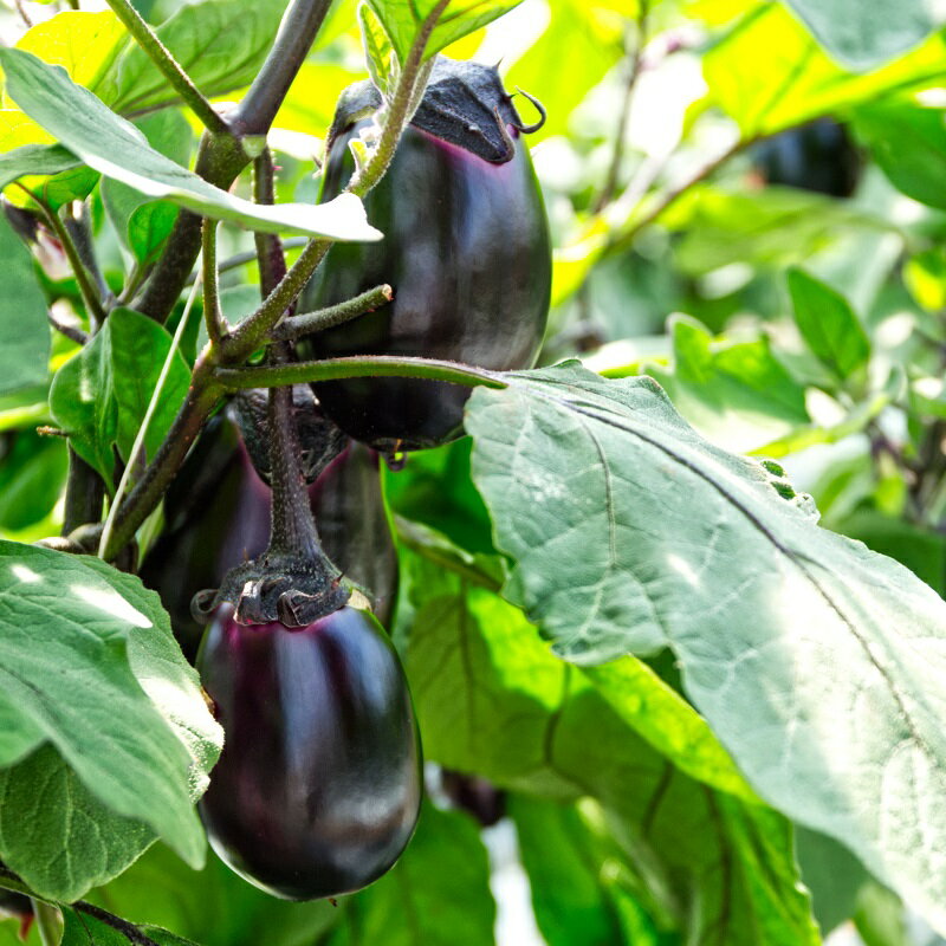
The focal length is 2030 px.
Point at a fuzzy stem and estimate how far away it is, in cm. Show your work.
Pixel: (356, 371)
Opposite edges: (214, 374), (498, 374)
Apparent span = 498 - 214 = 284 px
Actual span ≈ 10.2 cm
Depth = focal length × actual span / apparent span = 2030 × 10.2 / 284 = 72.9 cm
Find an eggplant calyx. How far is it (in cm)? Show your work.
Pixel: (452, 110)
Opposite edges: (338, 101), (544, 115)
Apparent span = √((544 - 338)² + (115 - 101)²) = 206 px
Actual span ≈ 8.1 cm
Depth = focal length × actual span / apparent span = 2030 × 8.1 / 206 = 79.8 cm
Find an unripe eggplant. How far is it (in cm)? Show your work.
Pixel: (435, 277)
Opposite edges: (382, 447), (492, 71)
Apparent span = √((492 - 382)² + (447 - 71)²) = 392 px
Actual span ≈ 15.0 cm
Depth = focal length × actual span / apparent span = 2030 × 15.0 / 392 = 77.7 cm
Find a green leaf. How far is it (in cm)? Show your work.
Pixel: (118, 389)
Opposite edges: (83, 458), (153, 319)
Apparent span = √((153 - 83)² + (458 - 319)²) = 156 px
Actual span ≈ 6.4 cm
Depth = focal length × actual span / apparent span = 2030 × 6.4 / 156 = 83.3 cm
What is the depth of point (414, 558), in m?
1.08
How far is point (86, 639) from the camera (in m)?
0.68
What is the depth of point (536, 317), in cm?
80.4
